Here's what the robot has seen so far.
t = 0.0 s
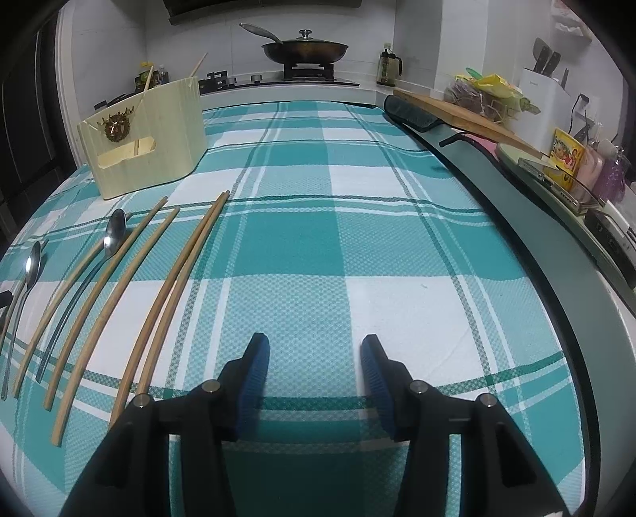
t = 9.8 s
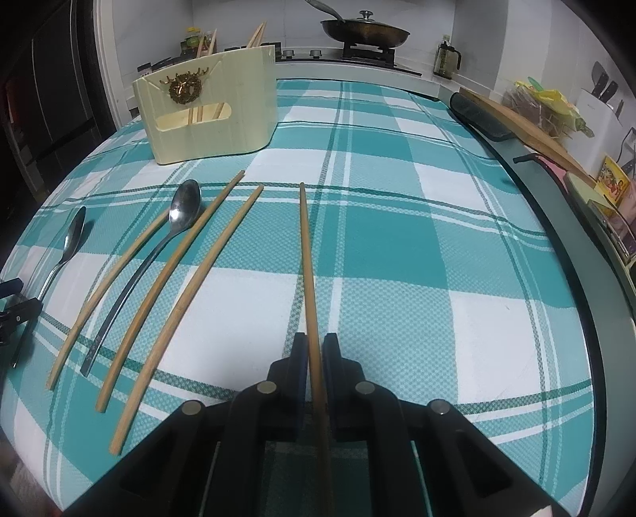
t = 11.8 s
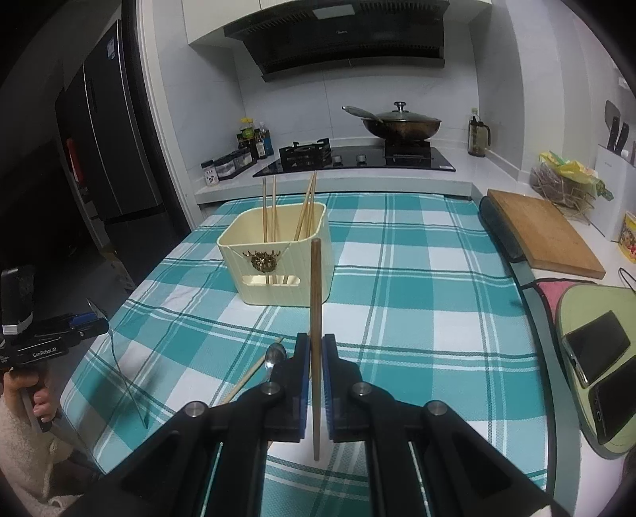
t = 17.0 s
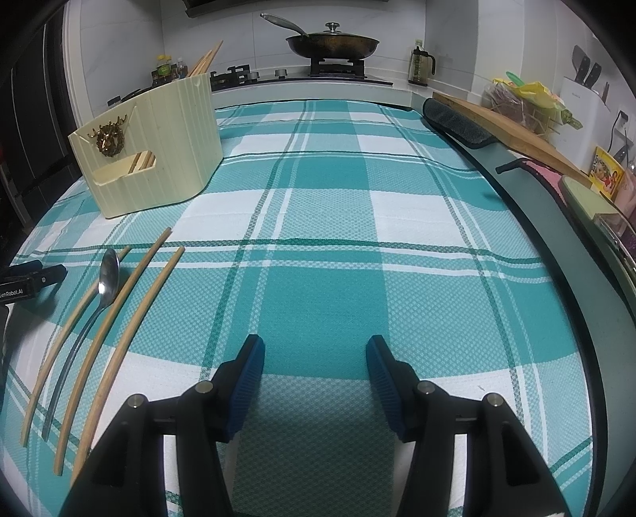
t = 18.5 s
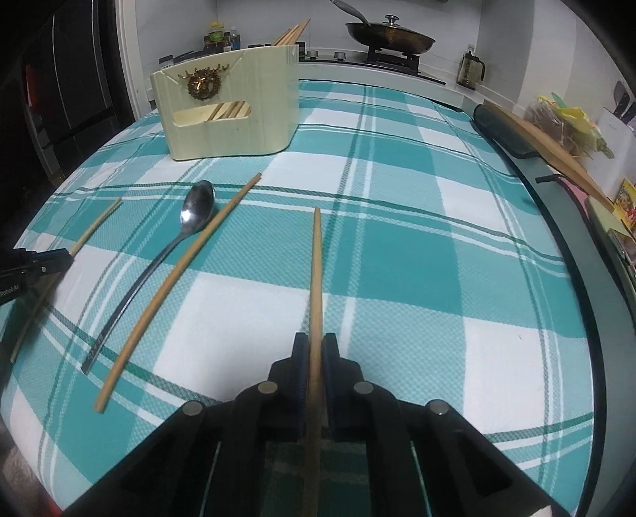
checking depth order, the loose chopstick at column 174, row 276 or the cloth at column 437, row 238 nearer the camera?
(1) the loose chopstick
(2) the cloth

1

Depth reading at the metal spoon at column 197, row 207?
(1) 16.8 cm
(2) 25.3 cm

1

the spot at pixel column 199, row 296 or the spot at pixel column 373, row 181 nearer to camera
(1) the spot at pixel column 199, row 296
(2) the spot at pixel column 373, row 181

1

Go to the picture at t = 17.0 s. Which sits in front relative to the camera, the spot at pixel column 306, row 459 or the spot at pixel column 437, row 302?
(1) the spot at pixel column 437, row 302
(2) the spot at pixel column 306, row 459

2

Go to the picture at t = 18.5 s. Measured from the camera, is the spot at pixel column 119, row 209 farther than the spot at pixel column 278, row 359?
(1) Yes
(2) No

1

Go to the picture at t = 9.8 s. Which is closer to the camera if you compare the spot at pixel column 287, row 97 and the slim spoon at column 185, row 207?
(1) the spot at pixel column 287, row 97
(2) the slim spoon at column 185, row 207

2

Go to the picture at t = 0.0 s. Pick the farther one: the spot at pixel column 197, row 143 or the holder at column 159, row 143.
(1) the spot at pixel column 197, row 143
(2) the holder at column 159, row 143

1

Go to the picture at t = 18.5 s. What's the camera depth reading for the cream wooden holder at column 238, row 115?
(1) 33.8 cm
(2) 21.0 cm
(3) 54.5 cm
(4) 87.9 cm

2

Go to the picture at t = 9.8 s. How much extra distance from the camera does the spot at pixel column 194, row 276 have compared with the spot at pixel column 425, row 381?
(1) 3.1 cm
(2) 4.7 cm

1

